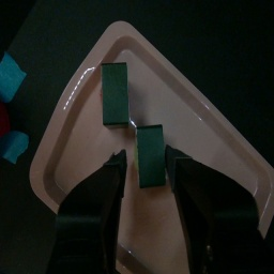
The distance between the lens and the point at (241, 52) is 188 millimeters.
From the look of it, the pink tray at (214, 139) is 183 millimeters from the camera.
Comparing the point at (75, 79) and the point at (254, 11), the smaller distance from the camera belongs to the point at (75, 79).
From the look of it, the point at (257, 148) is 188 millimeters from the camera.
The point at (45, 22) lies at roughly 169 millimeters from the camera.
